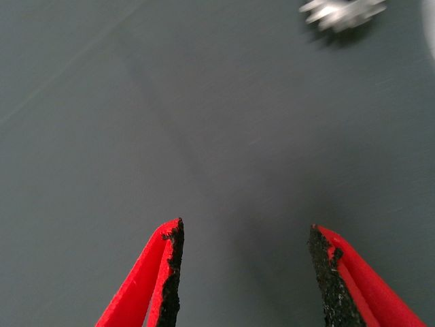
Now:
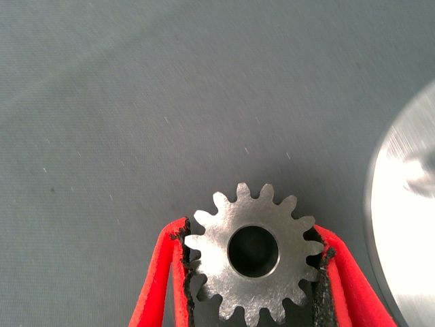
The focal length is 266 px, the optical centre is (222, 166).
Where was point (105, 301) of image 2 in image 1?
[251, 71]
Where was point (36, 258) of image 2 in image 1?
[210, 51]
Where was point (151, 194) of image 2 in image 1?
[277, 10]
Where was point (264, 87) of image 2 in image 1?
out of view
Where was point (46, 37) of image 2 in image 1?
out of view
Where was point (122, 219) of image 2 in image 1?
[260, 26]
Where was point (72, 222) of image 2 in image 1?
[229, 30]
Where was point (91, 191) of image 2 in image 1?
[240, 12]
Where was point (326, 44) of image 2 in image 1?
out of view
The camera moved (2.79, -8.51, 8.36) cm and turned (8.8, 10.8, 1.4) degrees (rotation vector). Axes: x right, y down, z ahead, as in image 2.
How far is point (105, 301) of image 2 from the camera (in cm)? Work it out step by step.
In image 1: (251, 71)
Lens distortion: small
Corrected for the turn = (251, 71) rotated by (-8.8, -10.8, -1.4) degrees = (199, 115)
Parallax in y = 115 − 301 = -186 px
Pixels from centre = 115 − 166 = -51 px
Depth = (focal length × move down − pixels from centre × move ahead) / parallax = (266 × (-8.51) − (-51) × 8.36) / (-186) = (-2263.66 − (-426.36)) / (-186) = -1837.3 / (-186) = 9.9 cm
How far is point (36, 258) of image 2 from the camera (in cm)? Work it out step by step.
In image 1: (210, 51)
Lens distortion: small
Corrected for the turn = (210, 51) rotated by (-8.8, -10.8, -1.4) degrees = (158, 95)
Parallax in y = 95 − 258 = -163 px
Pixels from centre = 95 − 166 = -71 px
Depth = (focal length × move down − pixels from centre × move ahead) / parallax = (266 × (-8.51) − (-71) × 8.36) / (-163) = (-2263.66 − (-593.56)) / (-163) = -1670.1 / (-163) = 10.2 cm
